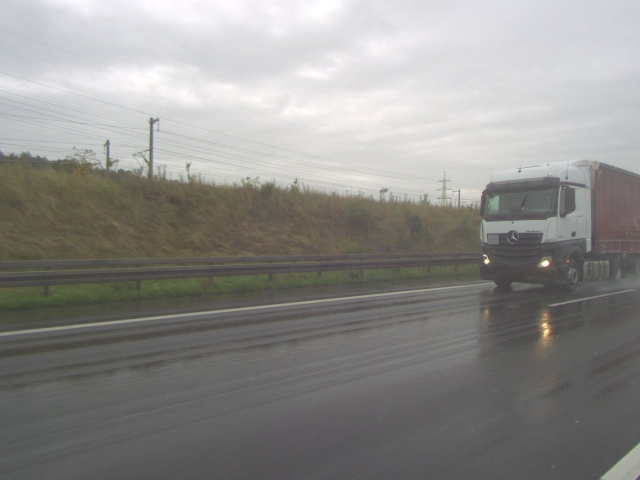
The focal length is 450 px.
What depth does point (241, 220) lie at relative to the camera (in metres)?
19.7

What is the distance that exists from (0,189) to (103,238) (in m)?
3.71

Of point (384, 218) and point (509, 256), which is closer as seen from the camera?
point (509, 256)

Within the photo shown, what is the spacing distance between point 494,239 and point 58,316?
12006 millimetres

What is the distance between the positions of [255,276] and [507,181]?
27.5 feet

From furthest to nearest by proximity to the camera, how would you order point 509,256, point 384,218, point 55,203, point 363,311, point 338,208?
point 384,218
point 338,208
point 55,203
point 509,256
point 363,311

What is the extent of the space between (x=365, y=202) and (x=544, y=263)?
52.1ft

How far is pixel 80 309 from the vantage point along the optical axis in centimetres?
1032

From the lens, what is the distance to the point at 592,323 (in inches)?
308

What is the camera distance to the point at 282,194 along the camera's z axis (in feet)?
79.8

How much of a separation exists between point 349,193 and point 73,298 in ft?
67.4

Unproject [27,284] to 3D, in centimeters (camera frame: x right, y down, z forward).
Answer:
(-632, 93, 996)

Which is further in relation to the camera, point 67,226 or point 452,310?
point 67,226

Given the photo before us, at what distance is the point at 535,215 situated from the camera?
13.0m

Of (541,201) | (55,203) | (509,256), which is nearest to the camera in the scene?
(509,256)

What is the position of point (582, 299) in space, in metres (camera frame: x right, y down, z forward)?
(6.50, 1.42, 11.05)

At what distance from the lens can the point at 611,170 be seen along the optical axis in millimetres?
14786

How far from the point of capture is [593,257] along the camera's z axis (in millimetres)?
14066

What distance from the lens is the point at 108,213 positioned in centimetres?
1661

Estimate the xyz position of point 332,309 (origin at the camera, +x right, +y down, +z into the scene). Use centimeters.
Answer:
(25, 134, 904)

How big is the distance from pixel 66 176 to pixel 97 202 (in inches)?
81.8

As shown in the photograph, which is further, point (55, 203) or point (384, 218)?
point (384, 218)

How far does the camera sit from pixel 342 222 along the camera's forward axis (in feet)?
76.0
